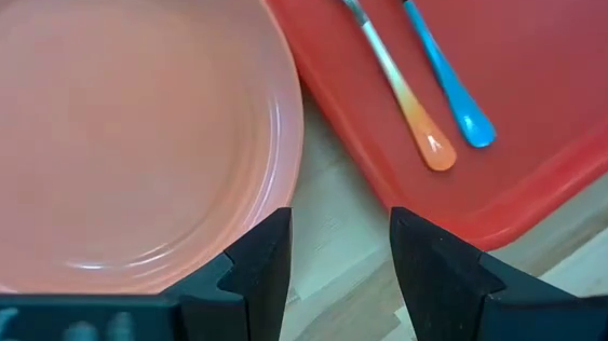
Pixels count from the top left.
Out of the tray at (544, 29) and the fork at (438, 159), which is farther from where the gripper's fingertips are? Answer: tray
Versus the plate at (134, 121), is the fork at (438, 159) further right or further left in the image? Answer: right
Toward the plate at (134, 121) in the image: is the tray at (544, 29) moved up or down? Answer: down
